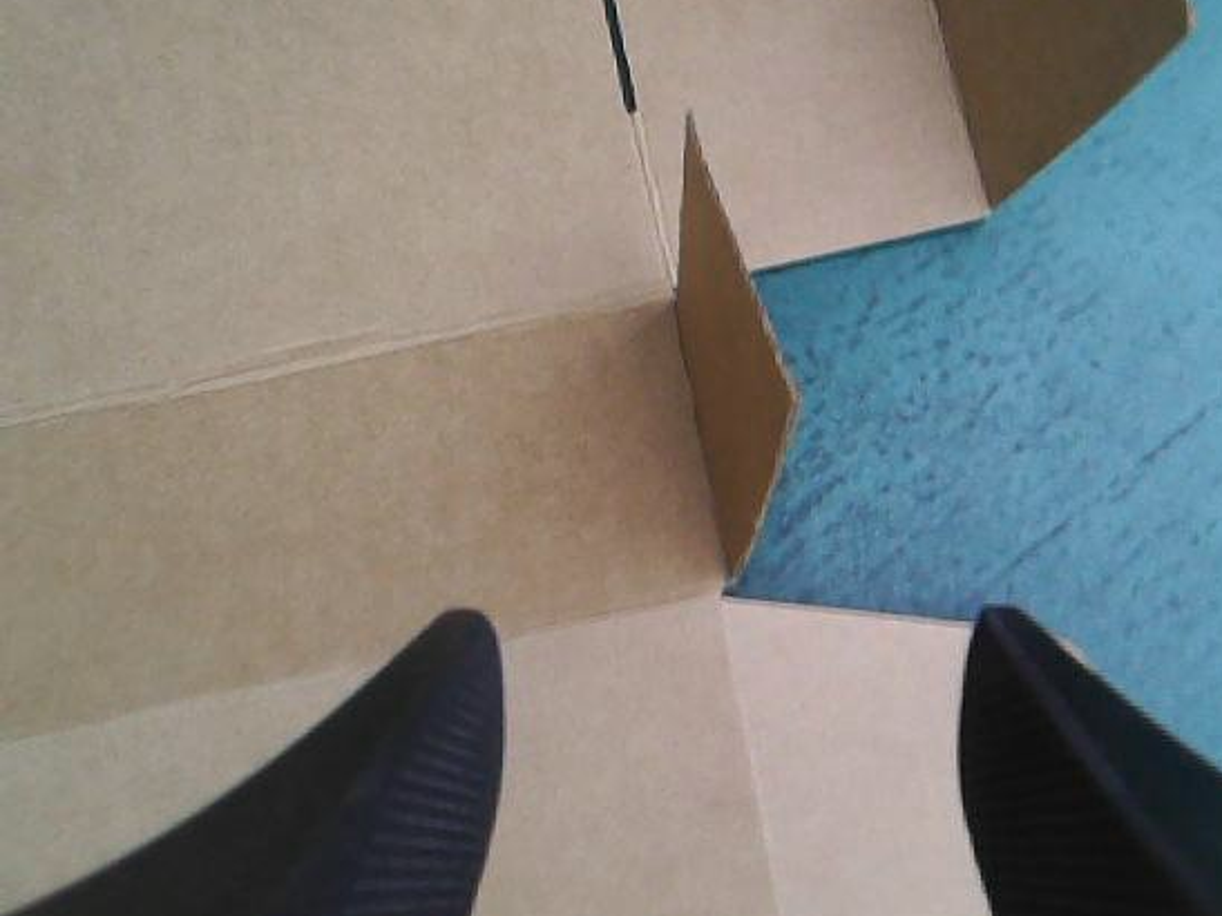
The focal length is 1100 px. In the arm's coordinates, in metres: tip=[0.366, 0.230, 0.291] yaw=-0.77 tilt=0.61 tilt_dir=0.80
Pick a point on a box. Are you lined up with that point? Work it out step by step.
Box: at (360, 365)
Spot straight below the gripper: (708, 683)
Error right in the picture ≈ -0.111 m
Error up in the picture ≈ 0.094 m
Picture right, in the arm's axes = (cos(yaw), sin(yaw)) = (cos(-0.77), sin(-0.77)) = (0.718, -0.696)
Picture up, in the arm's axes = (-sin(yaw), cos(yaw)) = (0.696, 0.718)
Move = error right × picture right + error up × picture up = -0.111 × (0.718, -0.696) + 0.094 × (0.696, 0.718) = (-0.014, 0.145) m
New position = tip + move = (0.366, 0.230) + (-0.014, 0.145) = (0.352, 0.375) m
Distance to move = √((-0.014)² + 0.145²) = 0.146 m
Lined up (within 0.02 m)? 0.146 ≥ 0.02, so no
